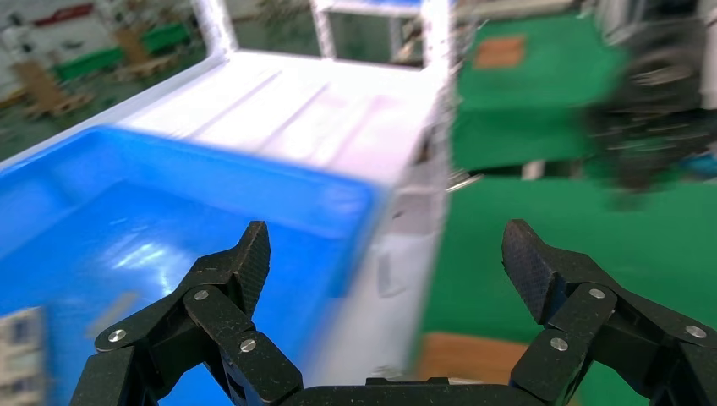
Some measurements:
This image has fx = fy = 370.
Estimate the true distance between pixel (472,48) and pixel (31,182). Answer in centimetres. Digits only. 168.8
What's the distance to pixel (76,32) from the camera position in centimetres? Digits only. 393.1
What is the Euclidean distance between pixel (76,32) and pixel (691,198) in centimetres? Digits only. 524.8
Give me the depth of pixel (472,48). Answer in centimetres. Digits only. 166.1
Determine whether pixel (416,271) or pixel (446,283) is closer to the camera. pixel (446,283)
What's the depth of pixel (691,198) in this frame in centimetres? Digits only. 71.5
Guess how far pixel (21,68) is from the lens. Answer in centimetres. Digits only. 355.1
